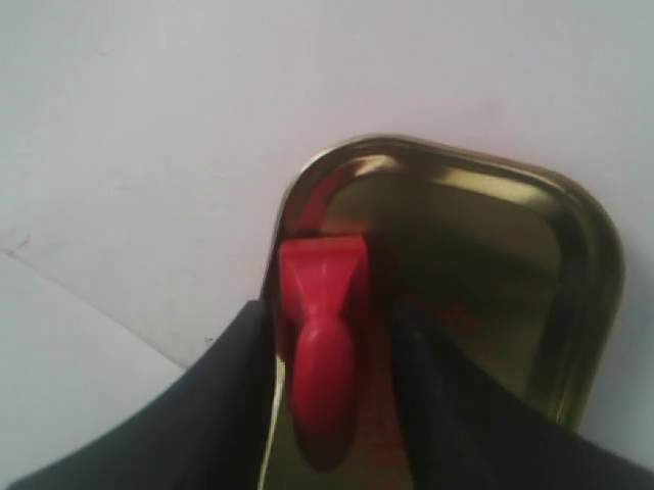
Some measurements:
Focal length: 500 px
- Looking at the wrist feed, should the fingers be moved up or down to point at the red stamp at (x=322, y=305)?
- up
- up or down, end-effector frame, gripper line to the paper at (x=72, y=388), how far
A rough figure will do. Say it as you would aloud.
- down: twenty-five millimetres
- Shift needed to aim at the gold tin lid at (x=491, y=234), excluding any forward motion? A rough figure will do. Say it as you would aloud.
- right: forty-one millimetres; up: twenty-six millimetres
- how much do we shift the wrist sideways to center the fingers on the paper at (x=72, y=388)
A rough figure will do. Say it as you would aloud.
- left: seventy-six millimetres
